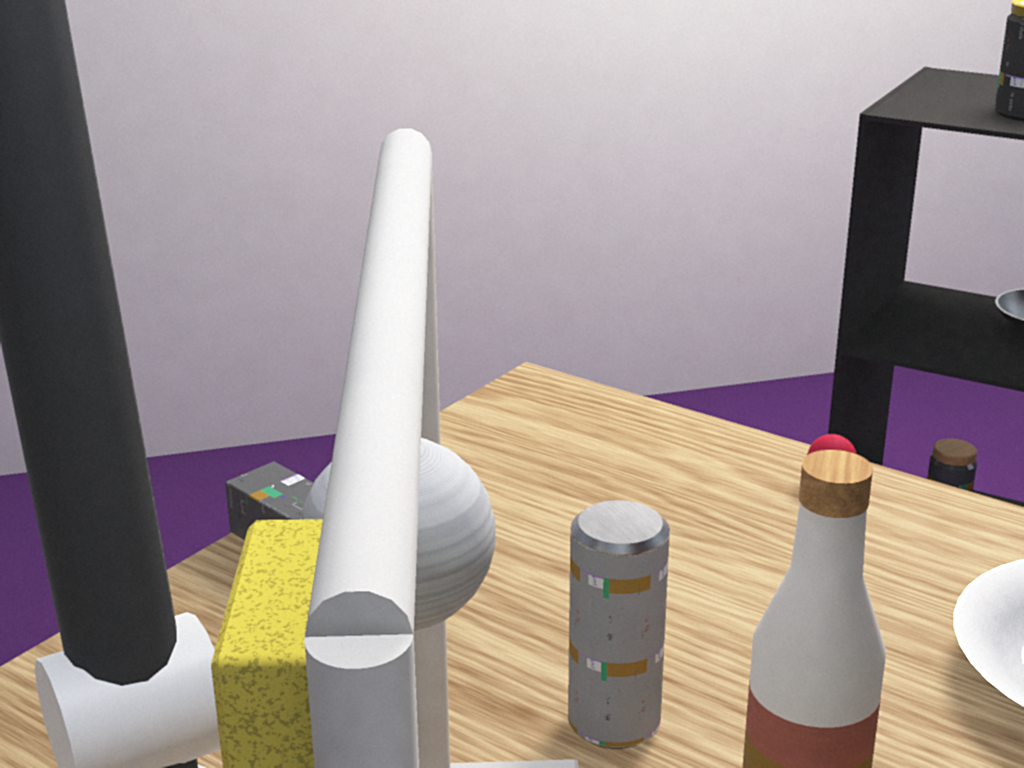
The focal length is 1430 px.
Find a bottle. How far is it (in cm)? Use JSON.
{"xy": [819, 633], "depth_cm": 62.8}
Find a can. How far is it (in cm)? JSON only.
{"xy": [617, 623], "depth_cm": 76.2}
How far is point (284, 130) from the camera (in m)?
2.787
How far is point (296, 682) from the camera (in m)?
0.309
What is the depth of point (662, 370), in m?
3.234
